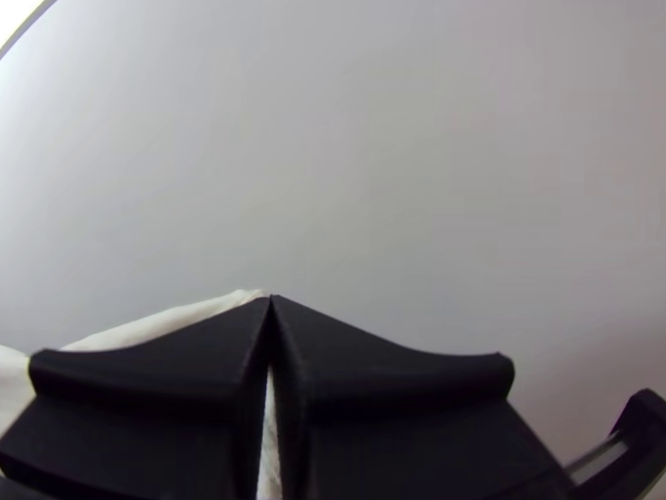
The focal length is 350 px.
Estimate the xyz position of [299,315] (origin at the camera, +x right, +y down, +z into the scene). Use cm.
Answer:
(-0.7, 1.5, 7.9)

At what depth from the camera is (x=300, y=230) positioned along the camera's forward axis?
0.34 m

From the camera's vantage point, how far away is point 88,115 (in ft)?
1.27

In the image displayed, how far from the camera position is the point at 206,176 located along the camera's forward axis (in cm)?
35.7

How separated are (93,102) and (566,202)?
0.62 meters

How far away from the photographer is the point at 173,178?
365mm

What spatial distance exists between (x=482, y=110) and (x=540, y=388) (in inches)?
11.53

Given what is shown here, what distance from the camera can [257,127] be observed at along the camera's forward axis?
1.126 feet

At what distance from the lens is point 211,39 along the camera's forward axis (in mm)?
349

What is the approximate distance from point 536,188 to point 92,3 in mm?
727

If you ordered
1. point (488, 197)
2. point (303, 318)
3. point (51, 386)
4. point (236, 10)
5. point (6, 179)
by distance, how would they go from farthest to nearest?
point (6, 179), point (236, 10), point (488, 197), point (303, 318), point (51, 386)

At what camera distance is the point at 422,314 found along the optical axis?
1.063ft

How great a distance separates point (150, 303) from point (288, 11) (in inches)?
15.46

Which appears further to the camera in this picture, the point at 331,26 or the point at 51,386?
the point at 331,26

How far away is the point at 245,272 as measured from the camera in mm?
354

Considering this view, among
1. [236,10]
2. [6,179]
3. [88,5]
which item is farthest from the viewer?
[6,179]

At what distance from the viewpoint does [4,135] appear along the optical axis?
1.452 feet

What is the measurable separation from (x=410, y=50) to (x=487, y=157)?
5.26 inches

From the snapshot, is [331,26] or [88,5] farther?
[88,5]

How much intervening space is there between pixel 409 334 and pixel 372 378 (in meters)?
0.30

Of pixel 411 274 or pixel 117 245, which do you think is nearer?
pixel 411 274

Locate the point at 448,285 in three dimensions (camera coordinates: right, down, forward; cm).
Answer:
(11.1, 3.5, 31.8)

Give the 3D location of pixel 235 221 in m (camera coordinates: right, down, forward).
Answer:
(-0.102, -0.030, 0.353)
